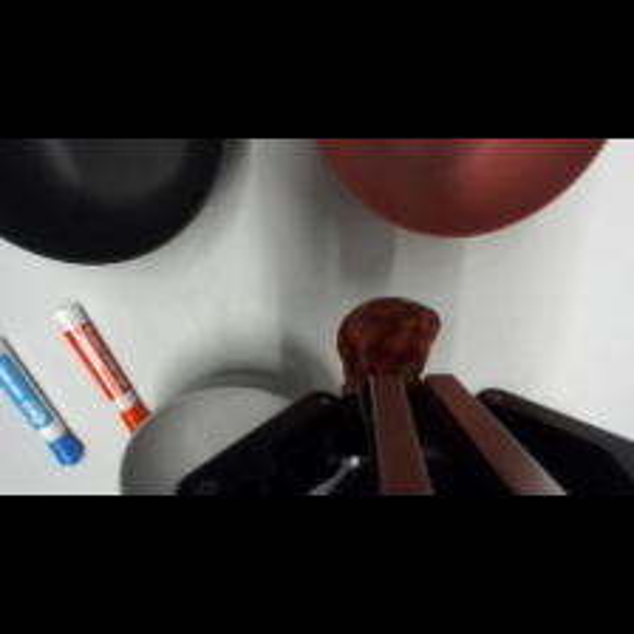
- camera depth of the grey bowl near 199,431: 11.8 inches
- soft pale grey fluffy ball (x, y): Not found
- blue marker (x, y): 35,403
- the spot at 137,329 ↔ the red-pink bowl near 459,176 distance: 10.7 inches
